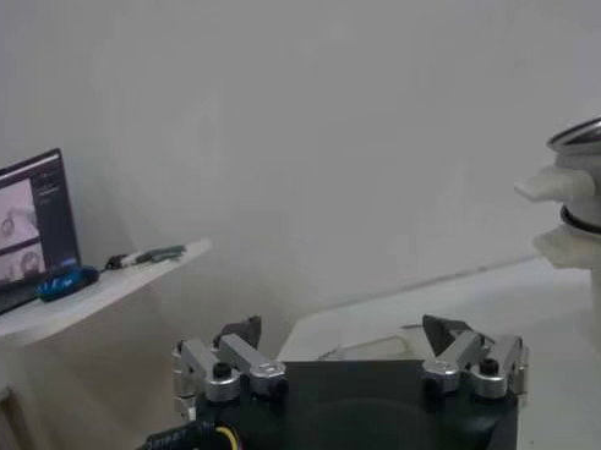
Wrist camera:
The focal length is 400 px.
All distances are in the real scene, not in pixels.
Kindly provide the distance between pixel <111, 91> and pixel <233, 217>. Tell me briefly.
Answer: 34.3 cm
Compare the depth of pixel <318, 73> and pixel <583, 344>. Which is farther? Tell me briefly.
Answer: Pixel <318, 73> lies farther out.
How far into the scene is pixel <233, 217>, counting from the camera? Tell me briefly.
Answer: It's 79.6 cm away.
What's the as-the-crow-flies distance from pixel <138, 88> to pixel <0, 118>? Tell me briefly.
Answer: ~33.9 cm
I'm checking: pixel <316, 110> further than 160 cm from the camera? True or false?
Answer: False
